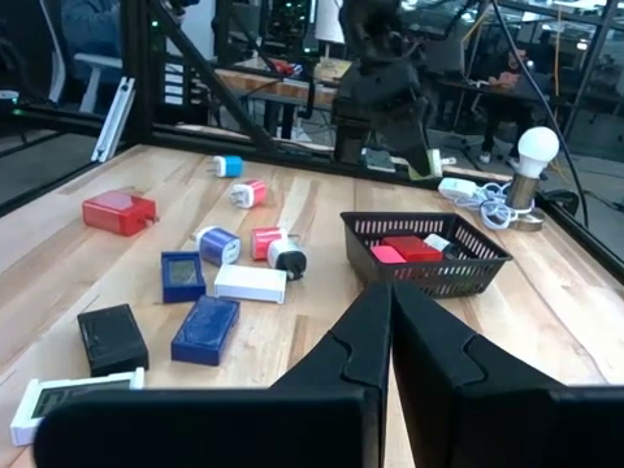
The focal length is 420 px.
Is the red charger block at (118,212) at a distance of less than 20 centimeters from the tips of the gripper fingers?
No.
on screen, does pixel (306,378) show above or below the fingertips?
Below.
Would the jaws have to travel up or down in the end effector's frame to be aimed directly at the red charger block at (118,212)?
Down.
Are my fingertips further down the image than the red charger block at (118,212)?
Yes.
